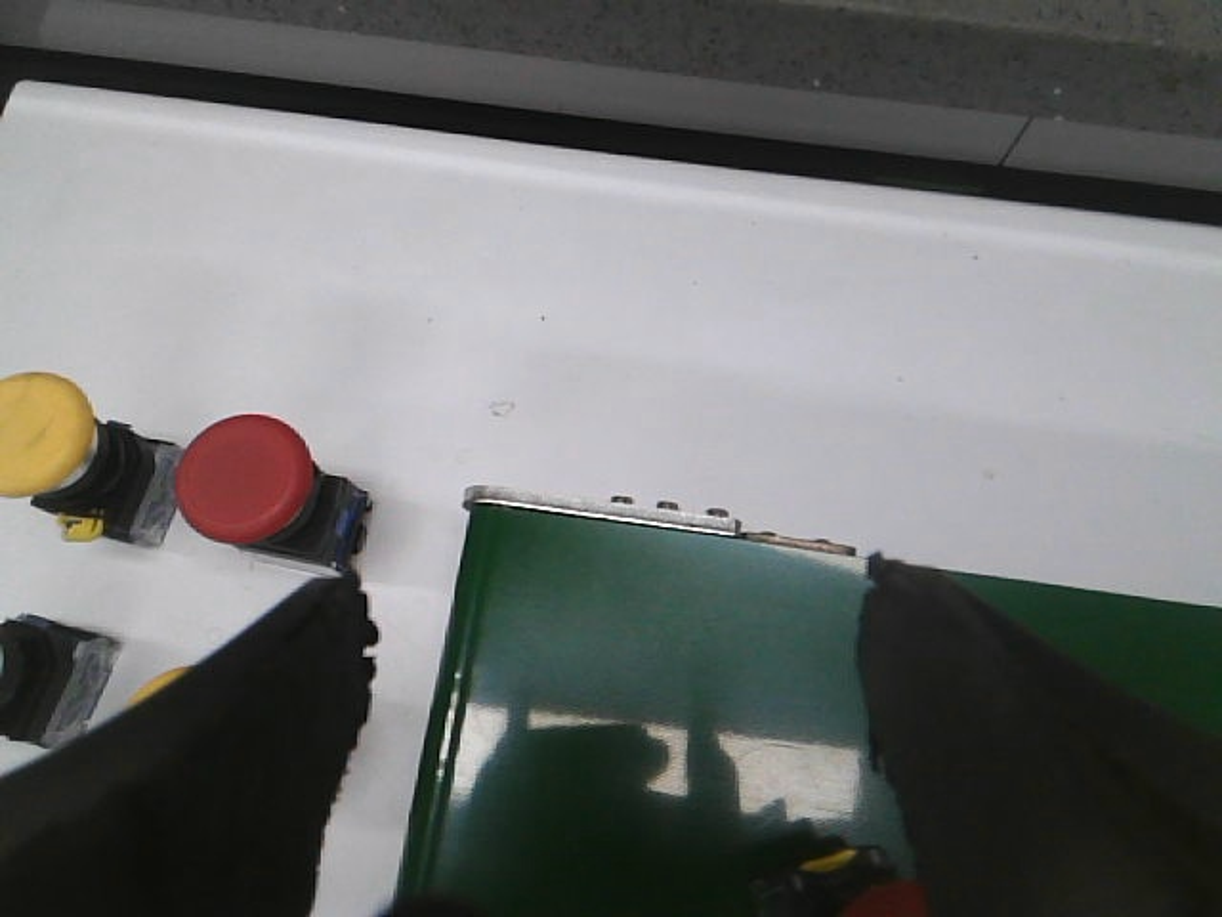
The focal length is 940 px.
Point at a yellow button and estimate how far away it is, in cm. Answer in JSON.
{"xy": [42, 430], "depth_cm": 26.9}
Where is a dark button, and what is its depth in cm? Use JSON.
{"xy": [29, 669], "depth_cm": 27.9}
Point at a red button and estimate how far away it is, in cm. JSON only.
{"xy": [245, 480], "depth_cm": 26.4}
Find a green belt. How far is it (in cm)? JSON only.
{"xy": [650, 652], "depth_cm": 25.8}
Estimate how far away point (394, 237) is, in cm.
37.6
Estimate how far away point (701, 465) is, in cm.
34.4
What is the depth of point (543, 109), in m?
0.385
